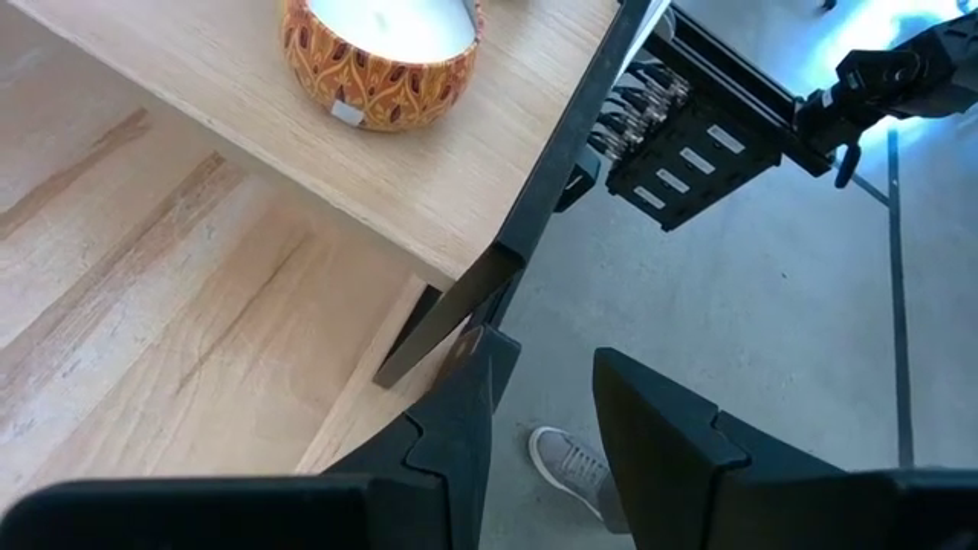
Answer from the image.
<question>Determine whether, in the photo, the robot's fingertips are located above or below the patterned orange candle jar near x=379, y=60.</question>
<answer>Below.</answer>
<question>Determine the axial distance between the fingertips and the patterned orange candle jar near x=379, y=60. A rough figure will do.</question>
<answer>2 in.</answer>
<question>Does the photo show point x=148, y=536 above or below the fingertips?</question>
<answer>Below.</answer>
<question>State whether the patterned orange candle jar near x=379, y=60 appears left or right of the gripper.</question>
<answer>Left.</answer>
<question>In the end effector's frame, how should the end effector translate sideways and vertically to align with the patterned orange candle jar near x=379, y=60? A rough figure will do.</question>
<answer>2 in left; 3 in up.</answer>
